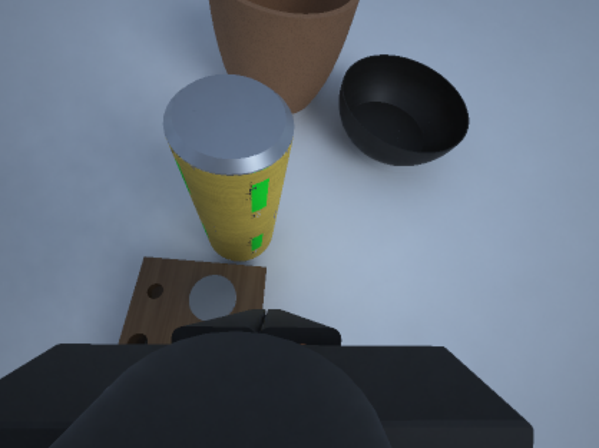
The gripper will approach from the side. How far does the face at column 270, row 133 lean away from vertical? about 90 deg
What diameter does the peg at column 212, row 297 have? about 3 centimetres
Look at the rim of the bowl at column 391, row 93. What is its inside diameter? about 12 centimetres
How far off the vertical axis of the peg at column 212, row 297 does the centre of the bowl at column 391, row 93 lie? about 24 centimetres
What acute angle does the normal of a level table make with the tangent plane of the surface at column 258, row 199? about 0 deg
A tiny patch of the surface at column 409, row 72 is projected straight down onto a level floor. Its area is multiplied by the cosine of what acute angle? about 79 deg
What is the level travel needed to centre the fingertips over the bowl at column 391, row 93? about 23 centimetres
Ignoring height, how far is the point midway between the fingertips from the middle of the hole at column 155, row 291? about 7 centimetres
